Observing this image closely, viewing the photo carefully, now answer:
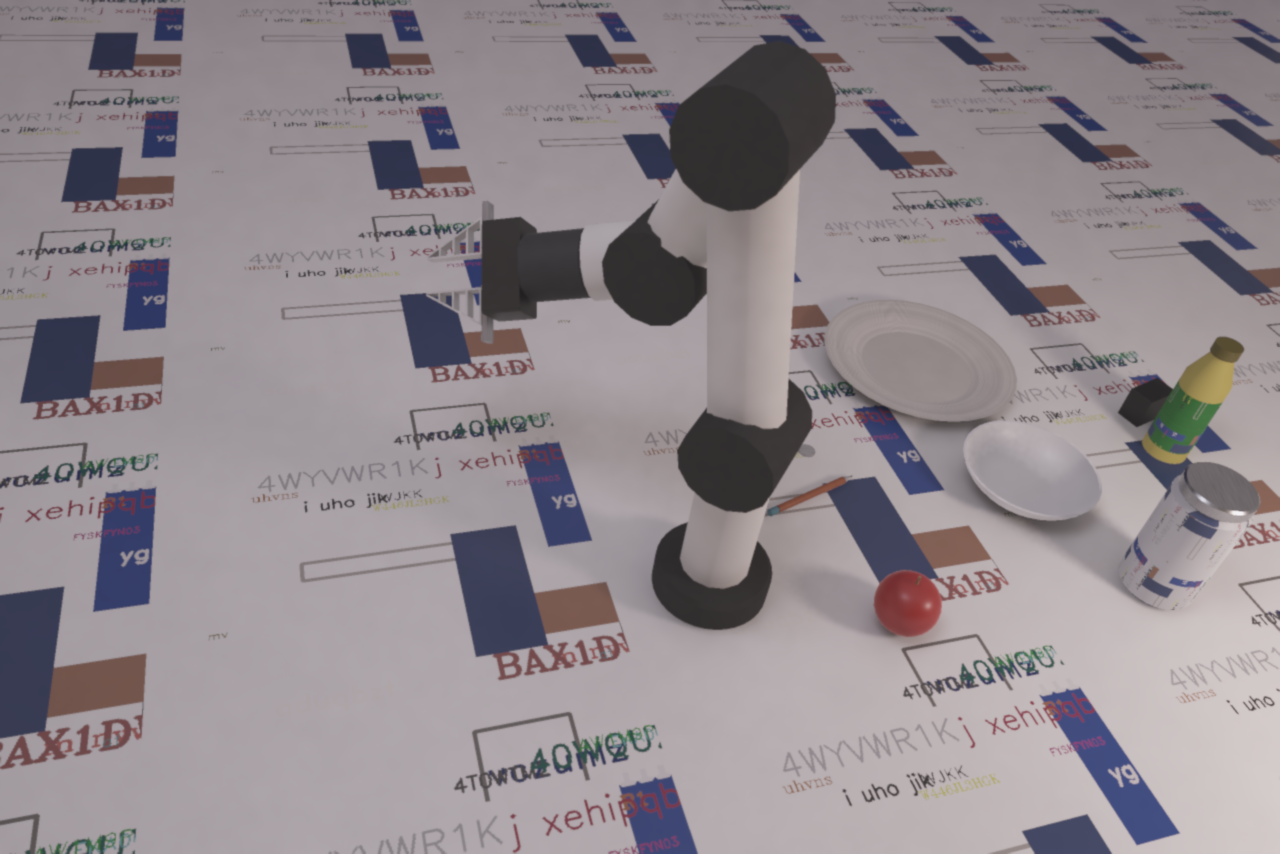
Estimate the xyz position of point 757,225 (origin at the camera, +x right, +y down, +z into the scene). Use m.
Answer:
(0.080, -0.137, 0.699)

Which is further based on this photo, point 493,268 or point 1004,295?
point 1004,295

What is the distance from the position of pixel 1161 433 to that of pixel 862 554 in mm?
425

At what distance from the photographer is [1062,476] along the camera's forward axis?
1.141m

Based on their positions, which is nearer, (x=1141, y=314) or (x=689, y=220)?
(x=689, y=220)

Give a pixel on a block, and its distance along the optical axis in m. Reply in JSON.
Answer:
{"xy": [1145, 402], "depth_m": 1.219}

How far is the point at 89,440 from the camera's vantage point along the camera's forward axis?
40.16 inches

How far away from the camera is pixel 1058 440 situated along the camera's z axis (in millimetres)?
1154

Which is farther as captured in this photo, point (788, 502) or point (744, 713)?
point (788, 502)

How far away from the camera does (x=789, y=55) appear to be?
0.679 meters

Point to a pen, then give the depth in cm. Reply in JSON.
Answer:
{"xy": [807, 495], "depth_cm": 107.3}

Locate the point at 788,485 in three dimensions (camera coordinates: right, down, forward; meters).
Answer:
(0.158, 0.062, 1.092)

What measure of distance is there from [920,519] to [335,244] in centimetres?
80.1

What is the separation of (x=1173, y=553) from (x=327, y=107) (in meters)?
1.323

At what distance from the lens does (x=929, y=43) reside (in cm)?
211.3

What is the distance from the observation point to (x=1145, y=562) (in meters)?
1.005

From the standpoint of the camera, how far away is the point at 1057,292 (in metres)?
1.448

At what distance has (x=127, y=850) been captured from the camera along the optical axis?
733 millimetres

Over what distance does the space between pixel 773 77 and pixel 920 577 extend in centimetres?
48.3
